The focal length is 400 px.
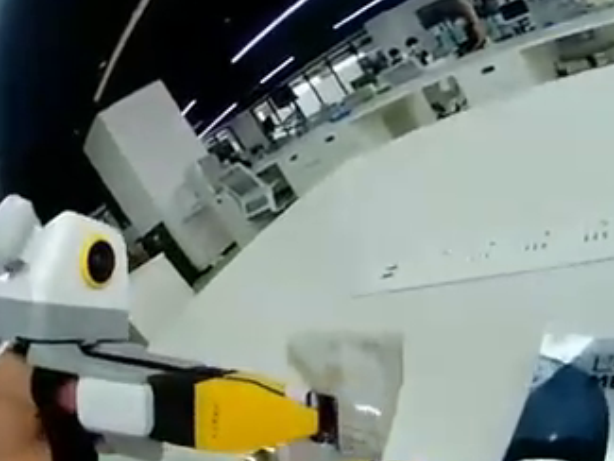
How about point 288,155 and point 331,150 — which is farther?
point 288,155

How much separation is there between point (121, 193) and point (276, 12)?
288.8cm

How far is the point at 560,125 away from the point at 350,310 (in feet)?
1.078

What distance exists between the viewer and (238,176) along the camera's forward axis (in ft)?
11.263

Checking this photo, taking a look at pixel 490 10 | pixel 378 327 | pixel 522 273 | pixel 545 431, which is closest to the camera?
pixel 545 431

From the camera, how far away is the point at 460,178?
16.30 inches

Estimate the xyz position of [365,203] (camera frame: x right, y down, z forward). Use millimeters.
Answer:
(79, -38, 537)

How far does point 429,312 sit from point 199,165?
3.809 m

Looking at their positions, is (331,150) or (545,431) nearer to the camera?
(545,431)

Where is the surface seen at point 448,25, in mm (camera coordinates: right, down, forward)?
(1569, -2560, 4165)

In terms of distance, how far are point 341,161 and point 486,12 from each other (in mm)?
3065

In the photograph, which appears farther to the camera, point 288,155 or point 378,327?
point 288,155

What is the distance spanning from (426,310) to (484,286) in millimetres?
41

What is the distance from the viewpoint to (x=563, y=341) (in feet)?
0.481

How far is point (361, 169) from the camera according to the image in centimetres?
76.6

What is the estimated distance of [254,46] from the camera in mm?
5045

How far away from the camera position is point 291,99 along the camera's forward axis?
5145mm

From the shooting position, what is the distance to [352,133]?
2.559 metres

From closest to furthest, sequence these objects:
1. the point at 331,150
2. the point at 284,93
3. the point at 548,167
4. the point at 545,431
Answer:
the point at 545,431, the point at 548,167, the point at 331,150, the point at 284,93

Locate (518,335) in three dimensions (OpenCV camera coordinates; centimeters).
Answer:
(10.5, 5.1, 17.4)

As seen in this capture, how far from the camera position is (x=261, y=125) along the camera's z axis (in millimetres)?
5311

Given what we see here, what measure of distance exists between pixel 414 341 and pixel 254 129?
5.380 metres

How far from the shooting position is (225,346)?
399mm
